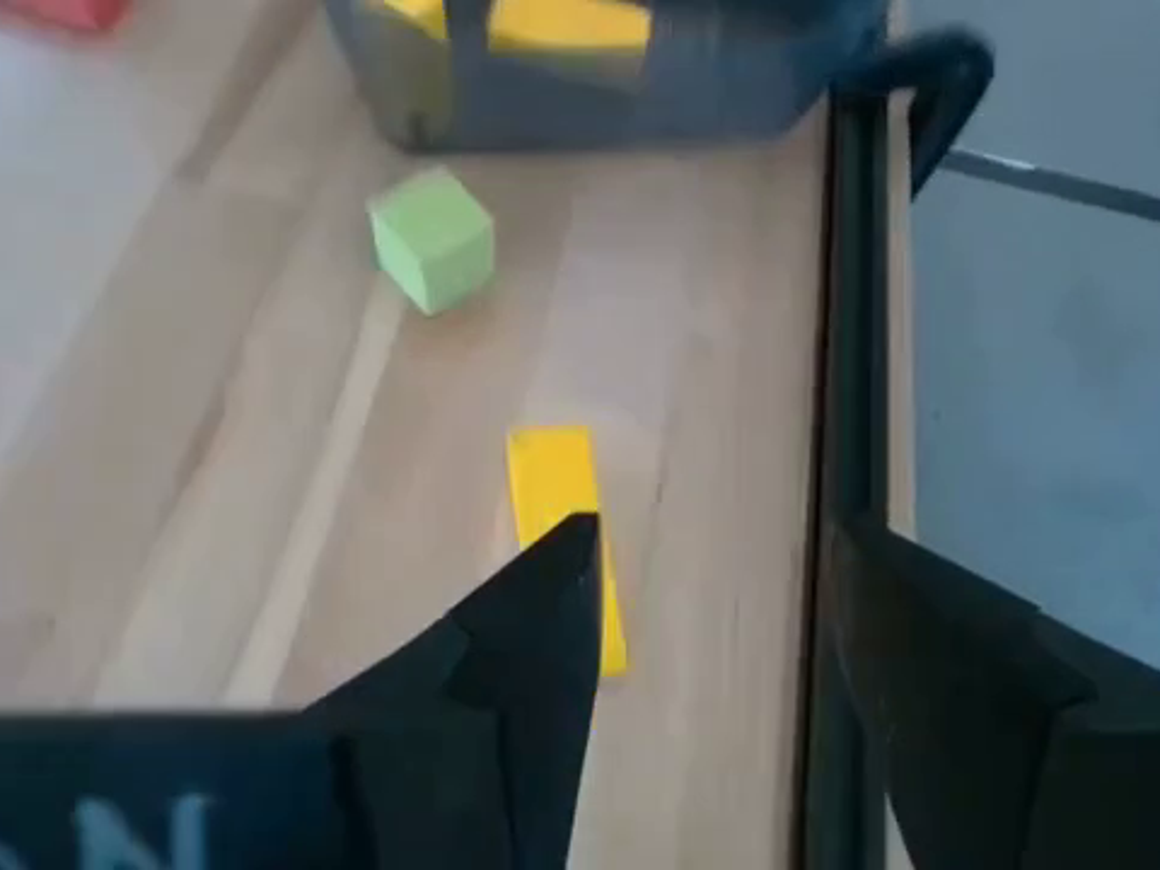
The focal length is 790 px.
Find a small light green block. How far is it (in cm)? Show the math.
Location: (433, 230)
Edge pixels: (402, 184), (465, 295)
Size in pixels = √((465 - 402)² + (295 - 184)²) = 128 px
True size ≈ 4.1 cm
Depth = focal length × true size / size in pixels = 790 × 4.1 / 128 = 25.3 cm
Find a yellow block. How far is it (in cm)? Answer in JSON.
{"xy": [552, 474], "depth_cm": 24.0}
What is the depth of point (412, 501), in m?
0.243
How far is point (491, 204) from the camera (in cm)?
29.8
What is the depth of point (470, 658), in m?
0.068
